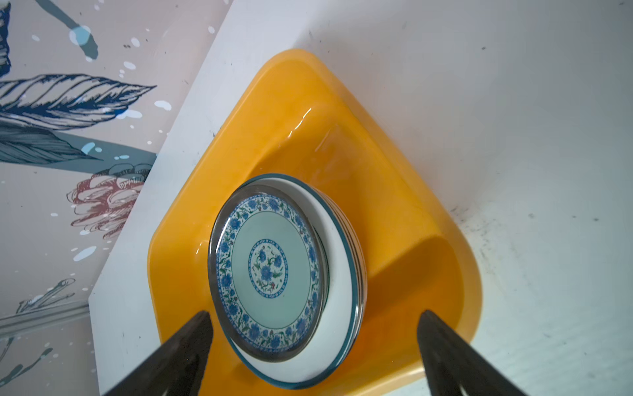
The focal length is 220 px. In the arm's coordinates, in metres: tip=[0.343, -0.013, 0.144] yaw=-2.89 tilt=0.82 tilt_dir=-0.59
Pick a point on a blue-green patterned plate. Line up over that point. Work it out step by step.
Blue-green patterned plate: pixel (269, 270)
Spot straight below the gripper: (397, 271)
Error right in the image ≈ -0.112 m
Error up in the image ≈ -0.005 m
Image right, in the arm's axes = (cos(yaw), sin(yaw)) = (cos(-2.89), sin(-2.89)) = (-0.969, -0.249)
Image up, in the arm's axes = (-sin(yaw), cos(yaw)) = (0.249, -0.969)
Move = error right * image right + error up * image up = -0.112 * (-0.969, -0.249) + (-0.005) * (0.249, -0.969) = (0.107, 0.033) m
New position = tip + move = (0.343, -0.013) + (0.107, 0.033) = (0.450, 0.020) m
Distance to move = sqrt(0.107^2 + 0.033^2) = 0.112 m
Lined up already (within 0.02 m)? 0.112 >= 0.02, so no
